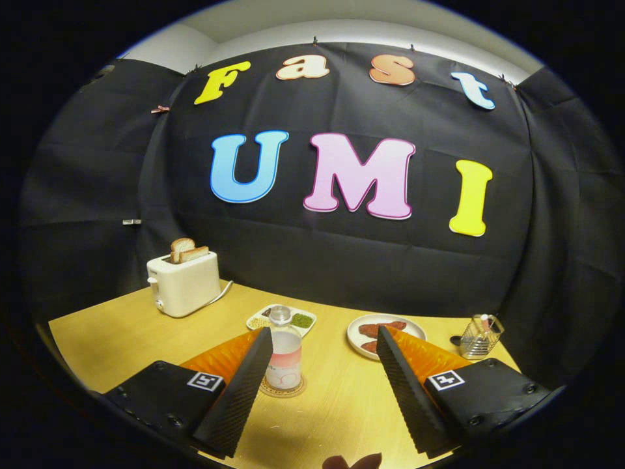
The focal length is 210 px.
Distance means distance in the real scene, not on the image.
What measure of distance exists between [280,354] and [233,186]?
0.68m

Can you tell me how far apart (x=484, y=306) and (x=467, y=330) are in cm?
36.1

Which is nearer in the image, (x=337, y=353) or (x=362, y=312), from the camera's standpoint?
(x=337, y=353)

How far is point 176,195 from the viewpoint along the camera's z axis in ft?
2.72

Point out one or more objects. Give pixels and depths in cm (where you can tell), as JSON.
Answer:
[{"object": "plate", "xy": [353, 329], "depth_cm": 46.9}, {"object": "cup", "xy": [480, 336], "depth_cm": 29.7}, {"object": "coaster", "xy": [282, 393], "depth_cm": 23.7}, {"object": "bottle", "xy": [284, 355], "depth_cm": 23.3}, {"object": "table", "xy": [122, 339]}]

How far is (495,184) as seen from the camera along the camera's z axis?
0.52 metres

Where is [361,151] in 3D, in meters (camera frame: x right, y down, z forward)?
(0.152, -0.307, 0.624)

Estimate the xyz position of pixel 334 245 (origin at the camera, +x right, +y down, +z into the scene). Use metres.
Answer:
(0.069, 0.041, 0.670)

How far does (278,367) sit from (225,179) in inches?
28.86

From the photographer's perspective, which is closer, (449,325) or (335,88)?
(449,325)

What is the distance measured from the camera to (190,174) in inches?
31.14

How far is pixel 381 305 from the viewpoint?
65.6 cm

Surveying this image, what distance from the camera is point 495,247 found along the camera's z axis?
541mm

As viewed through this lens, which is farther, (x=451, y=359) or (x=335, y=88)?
(x=335, y=88)

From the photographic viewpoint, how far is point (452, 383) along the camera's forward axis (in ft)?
0.16

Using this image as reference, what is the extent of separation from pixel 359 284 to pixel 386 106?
72.1cm

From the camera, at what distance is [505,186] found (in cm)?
51.0

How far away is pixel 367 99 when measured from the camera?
1.969 ft
